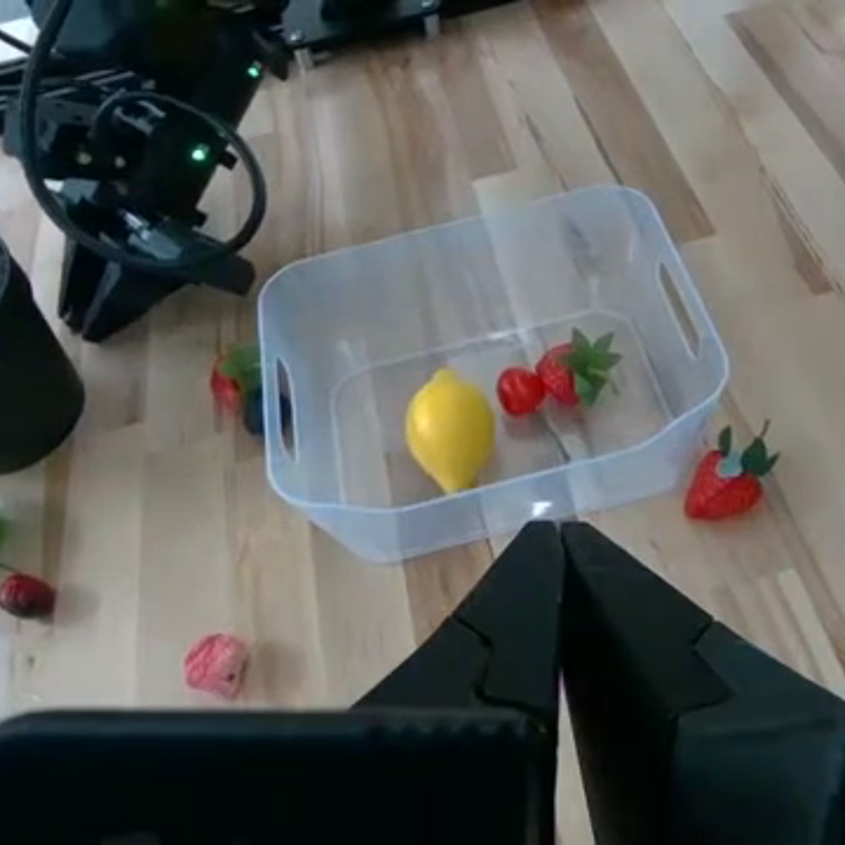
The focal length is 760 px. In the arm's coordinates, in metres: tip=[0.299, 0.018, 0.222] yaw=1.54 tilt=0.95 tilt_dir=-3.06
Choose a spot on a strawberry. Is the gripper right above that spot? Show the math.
Strawberry: pixel (721, 496)
Spot straight below the gripper: (615, 802)
Error right in the image: about 0.057 m
Error up in the image: about 0.123 m
Image right, in the arm's axes = (cos(yaw), sin(yaw)) = (cos(1.54), sin(1.54)) = (0.031, 1.000)
Image up, in the arm's axes = (-sin(yaw), cos(yaw)) = (-1.000, 0.031)
Move = error right * image right + error up * image up = 0.057 * (0.031, 1.000) + 0.123 * (-1.000, 0.031) = (-0.121, 0.061) m
New position = tip + move = (0.299, 0.018) + (-0.121, 0.061) = (0.178, 0.079) m
Distance to move = sqrt((-0.121)^2 + 0.061^2) = 0.136 m
Lined up (within 0.02 m)? 0.136 >= 0.02, so no
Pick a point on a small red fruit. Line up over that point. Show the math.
Small red fruit: pixel (519, 386)
Spot straight below the gripper: (615, 802)
Error right in the image: about -0.033 m
Error up in the image: about 0.191 m
Image right, in the arm's axes = (cos(yaw), sin(yaw)) = (cos(1.54), sin(1.54)) = (0.031, 1.000)
Image up, in the arm's axes = (-sin(yaw), cos(yaw)) = (-1.000, 0.031)
Move = error right * image right + error up * image up = -0.033 * (0.031, 1.000) + 0.191 * (-1.000, 0.031) = (-0.192, -0.027) m
New position = tip + move = (0.299, 0.018) + (-0.192, -0.027) = (0.107, -0.009) m
Distance to move = sqrt((-0.192)^2 + (-0.027)^2) = 0.194 m
Lined up before the move (within 0.02 m)? 0.194 >= 0.02, so no
